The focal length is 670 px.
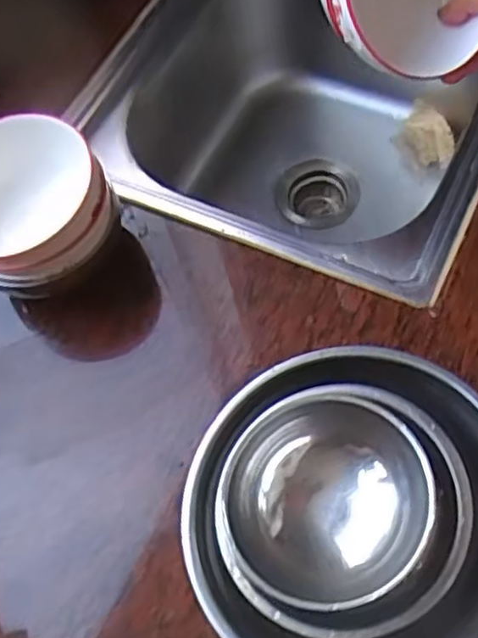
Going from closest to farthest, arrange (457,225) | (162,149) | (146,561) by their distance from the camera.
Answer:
(146,561) < (457,225) < (162,149)

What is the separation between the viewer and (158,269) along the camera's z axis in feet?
2.033

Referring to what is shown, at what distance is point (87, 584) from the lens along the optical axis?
504mm

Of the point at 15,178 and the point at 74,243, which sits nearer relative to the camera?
the point at 74,243

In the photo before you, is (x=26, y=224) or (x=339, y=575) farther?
(x=26, y=224)

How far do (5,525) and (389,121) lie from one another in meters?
0.733

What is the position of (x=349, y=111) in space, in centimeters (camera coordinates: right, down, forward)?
(16.0, -29.5, 95.8)

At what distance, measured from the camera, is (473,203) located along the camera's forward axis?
60.9 cm

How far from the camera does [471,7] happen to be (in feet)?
1.519

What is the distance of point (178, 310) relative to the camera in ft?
1.946

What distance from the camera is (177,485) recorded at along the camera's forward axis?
20.71 inches

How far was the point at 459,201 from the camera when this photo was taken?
62.6 centimetres

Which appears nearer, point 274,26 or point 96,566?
point 96,566

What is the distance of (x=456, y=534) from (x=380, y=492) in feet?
0.212

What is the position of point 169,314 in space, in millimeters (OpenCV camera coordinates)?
(-59, -4, 593)

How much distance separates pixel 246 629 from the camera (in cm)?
42.2

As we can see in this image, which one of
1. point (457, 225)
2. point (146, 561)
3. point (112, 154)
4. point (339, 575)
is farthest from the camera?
point (112, 154)

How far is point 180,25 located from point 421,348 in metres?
0.493

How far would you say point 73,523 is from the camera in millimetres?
527

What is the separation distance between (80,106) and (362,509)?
1.761 ft

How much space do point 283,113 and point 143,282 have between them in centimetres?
44.8

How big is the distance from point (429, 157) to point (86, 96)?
43.4 cm

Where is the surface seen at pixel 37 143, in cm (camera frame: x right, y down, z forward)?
(-16.5, -14.5, 58.6)
